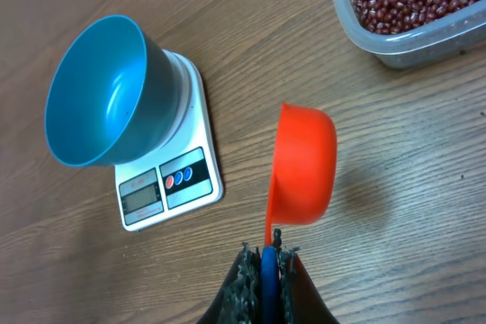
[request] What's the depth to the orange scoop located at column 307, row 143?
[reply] 130 mm
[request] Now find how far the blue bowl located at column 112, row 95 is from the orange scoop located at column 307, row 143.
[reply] 343 mm
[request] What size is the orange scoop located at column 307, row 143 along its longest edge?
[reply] 55 mm
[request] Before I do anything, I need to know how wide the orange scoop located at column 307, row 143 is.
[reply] 28 mm
